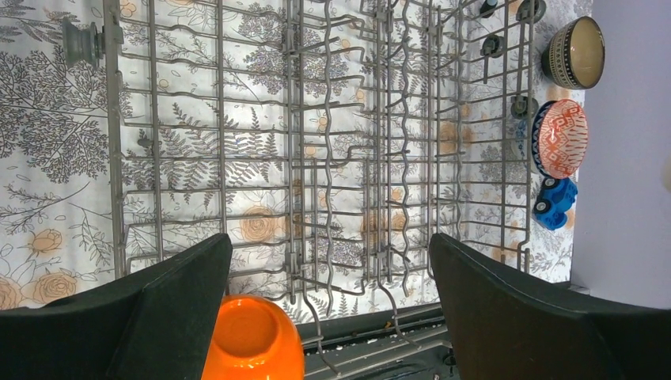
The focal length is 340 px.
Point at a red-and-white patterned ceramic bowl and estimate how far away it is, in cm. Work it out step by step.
Location: (562, 134)
Edges: (560, 178), (566, 99)
Size in pixels = √((566 − 560)² + (178 − 99)²) = 79 px
Actual size ≈ 12.0 cm
Depth = focal length × actual size / size in pixels = 340 × 12.0 / 79 = 51.6 cm
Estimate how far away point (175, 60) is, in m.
0.297
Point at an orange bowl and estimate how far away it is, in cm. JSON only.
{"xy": [255, 351], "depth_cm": 25.0}
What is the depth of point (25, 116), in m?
0.260
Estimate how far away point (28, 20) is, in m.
0.258
